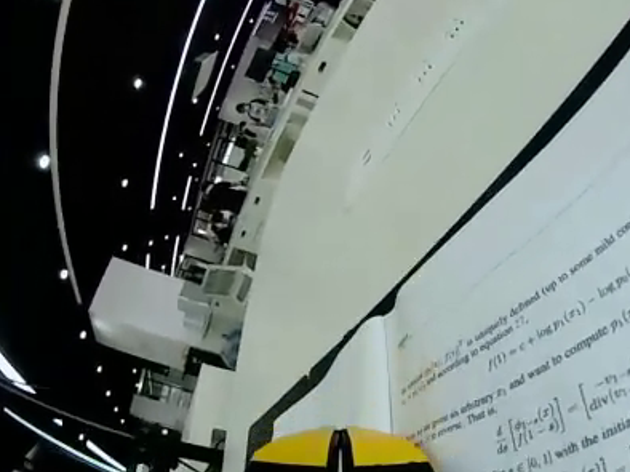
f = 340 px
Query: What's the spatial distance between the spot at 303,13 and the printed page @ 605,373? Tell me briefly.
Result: About 5038 millimetres, straight-line.
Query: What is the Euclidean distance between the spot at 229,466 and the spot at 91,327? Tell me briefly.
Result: Roughly 4742 millimetres in a straight line.
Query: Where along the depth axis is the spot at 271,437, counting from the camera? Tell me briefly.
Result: About 258 millimetres.
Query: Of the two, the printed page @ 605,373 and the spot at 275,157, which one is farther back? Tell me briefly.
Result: the spot at 275,157
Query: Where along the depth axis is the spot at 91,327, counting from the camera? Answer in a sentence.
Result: It's roughly 3916 millimetres from the lens.
